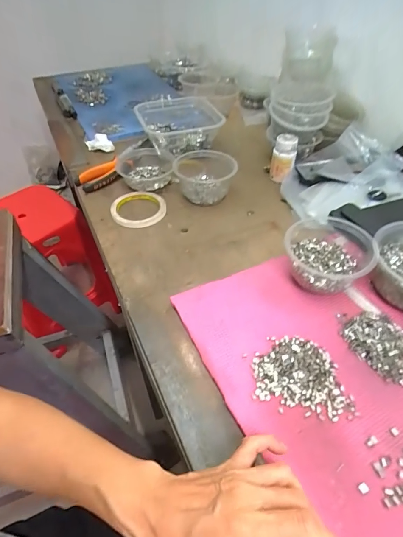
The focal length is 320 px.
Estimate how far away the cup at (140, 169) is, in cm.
65.4
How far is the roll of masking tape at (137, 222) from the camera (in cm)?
59.3
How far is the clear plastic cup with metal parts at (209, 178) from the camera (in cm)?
63.0
